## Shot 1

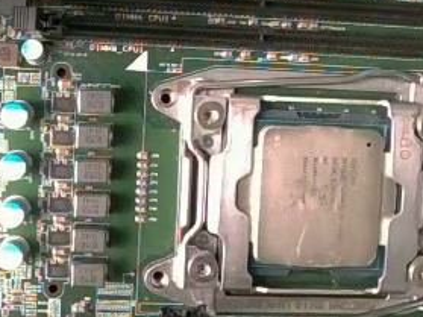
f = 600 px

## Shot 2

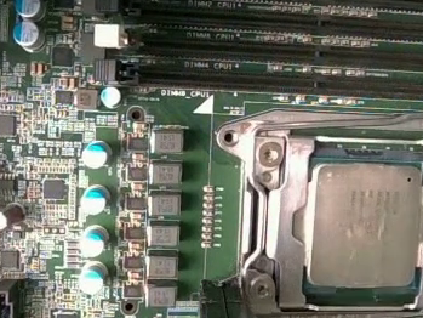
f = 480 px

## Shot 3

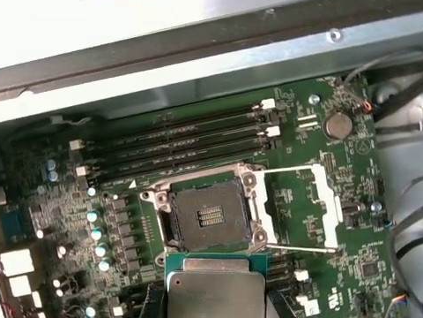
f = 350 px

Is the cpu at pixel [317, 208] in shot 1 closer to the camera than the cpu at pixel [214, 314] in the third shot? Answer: no
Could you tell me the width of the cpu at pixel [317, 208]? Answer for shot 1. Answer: about 4.1 cm
